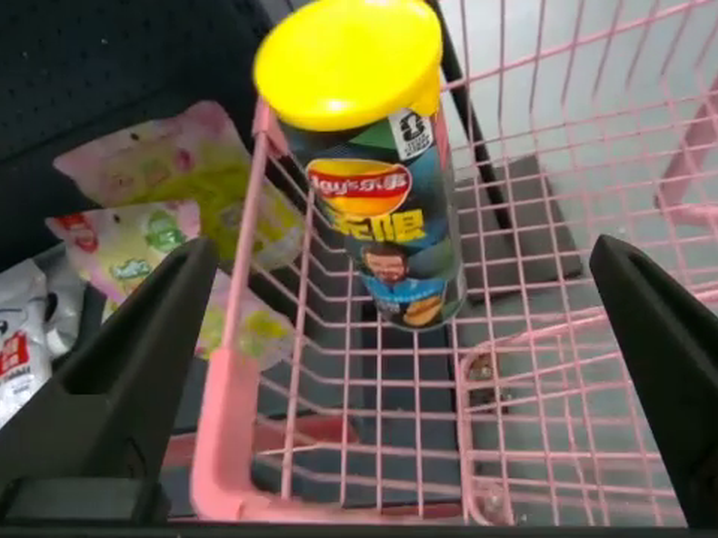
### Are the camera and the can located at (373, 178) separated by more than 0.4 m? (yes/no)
No

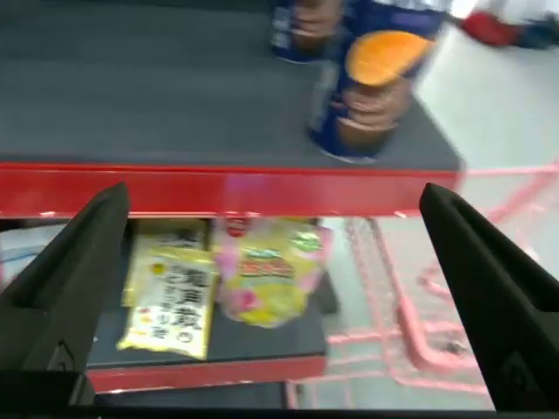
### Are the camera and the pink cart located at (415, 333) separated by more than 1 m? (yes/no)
No

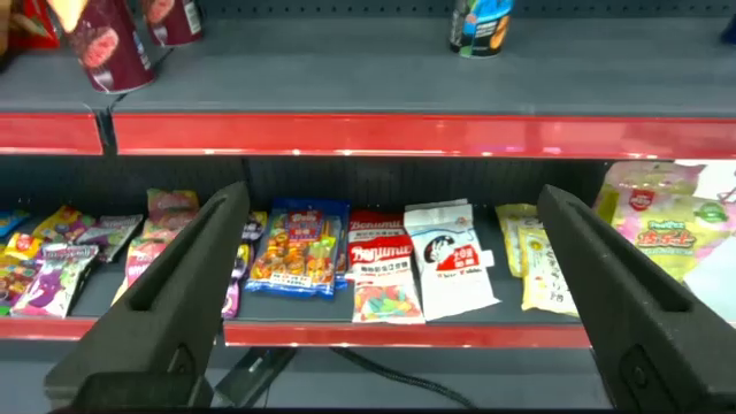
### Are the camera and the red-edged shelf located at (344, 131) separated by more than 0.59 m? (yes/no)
No

